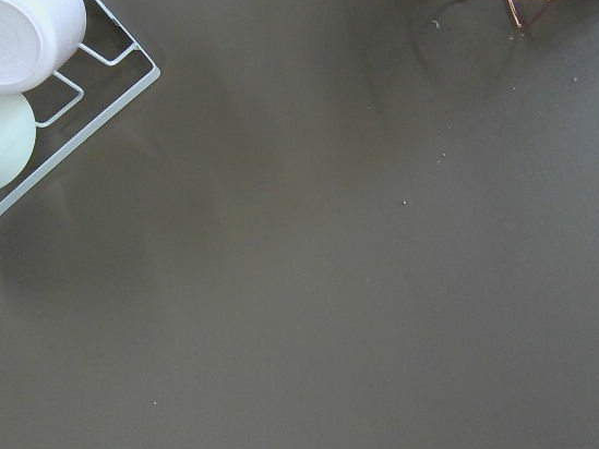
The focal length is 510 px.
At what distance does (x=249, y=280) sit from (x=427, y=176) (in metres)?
0.16

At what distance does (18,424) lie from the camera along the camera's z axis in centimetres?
39.8

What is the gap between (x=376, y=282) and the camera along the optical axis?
393mm

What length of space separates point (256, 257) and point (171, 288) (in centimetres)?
7.1

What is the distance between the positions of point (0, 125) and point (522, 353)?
0.39 m

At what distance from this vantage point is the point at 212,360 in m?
0.40

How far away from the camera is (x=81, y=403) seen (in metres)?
0.40

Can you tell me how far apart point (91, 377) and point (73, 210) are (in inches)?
5.23

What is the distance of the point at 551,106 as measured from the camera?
401 millimetres

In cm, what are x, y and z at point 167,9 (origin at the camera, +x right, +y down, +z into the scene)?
(-10.9, -17.7, 41.5)

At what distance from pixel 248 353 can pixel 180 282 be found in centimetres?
7.7

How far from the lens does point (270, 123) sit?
1.334ft

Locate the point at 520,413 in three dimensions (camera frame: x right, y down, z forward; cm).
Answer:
(16.7, 14.3, 38.5)

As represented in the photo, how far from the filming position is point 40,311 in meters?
0.40

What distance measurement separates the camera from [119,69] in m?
0.41

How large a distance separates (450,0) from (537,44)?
7.8cm

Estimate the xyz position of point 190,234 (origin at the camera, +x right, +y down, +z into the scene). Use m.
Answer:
(-0.087, 0.008, 0.402)

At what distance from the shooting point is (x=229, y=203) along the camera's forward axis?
0.40 metres
